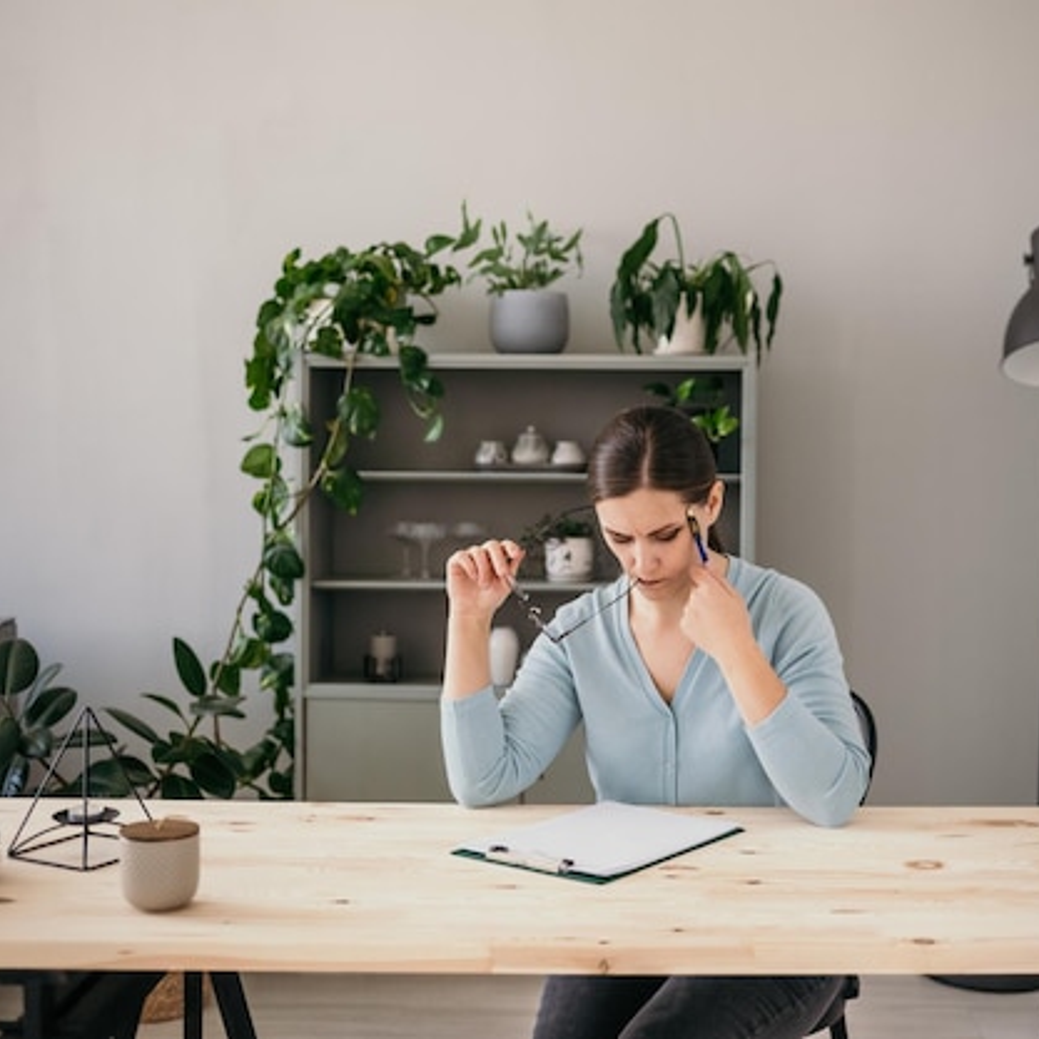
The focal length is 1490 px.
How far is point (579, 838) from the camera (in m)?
1.900
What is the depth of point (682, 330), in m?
3.787
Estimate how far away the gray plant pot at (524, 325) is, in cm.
383.2
